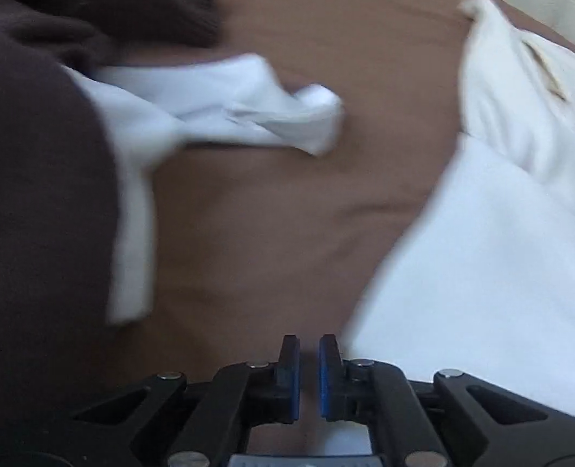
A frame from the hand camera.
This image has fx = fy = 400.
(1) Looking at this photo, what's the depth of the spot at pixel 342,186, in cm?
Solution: 23.0 cm
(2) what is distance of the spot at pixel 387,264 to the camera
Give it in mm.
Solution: 196 mm
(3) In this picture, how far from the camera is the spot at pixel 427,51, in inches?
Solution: 13.3 in
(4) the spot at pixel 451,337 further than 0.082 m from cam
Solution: yes
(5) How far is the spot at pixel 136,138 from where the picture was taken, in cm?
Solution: 18.5 cm
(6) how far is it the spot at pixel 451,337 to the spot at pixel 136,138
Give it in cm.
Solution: 16.8 cm
